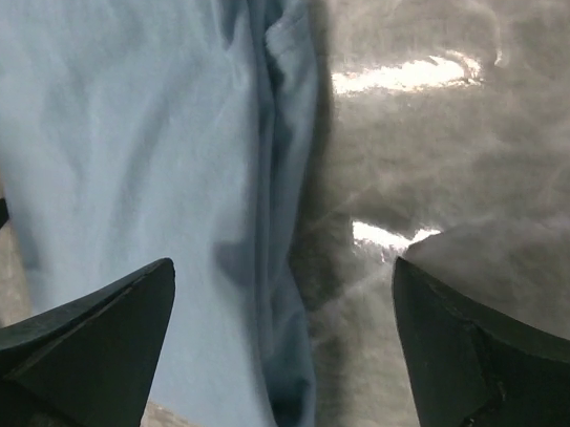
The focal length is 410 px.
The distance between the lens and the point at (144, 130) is 18.8 centimetres.
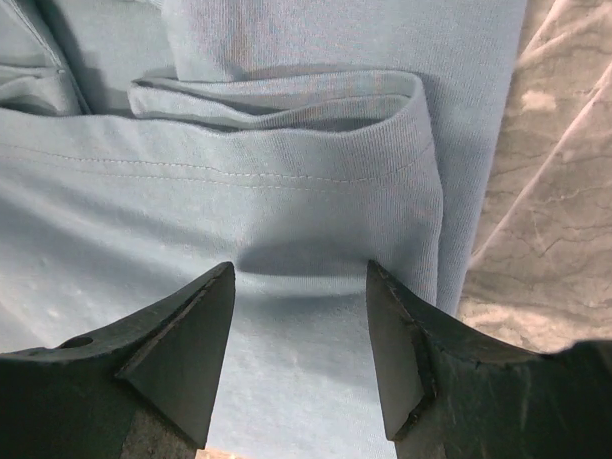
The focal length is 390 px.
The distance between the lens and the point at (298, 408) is 19.0 centimetres.
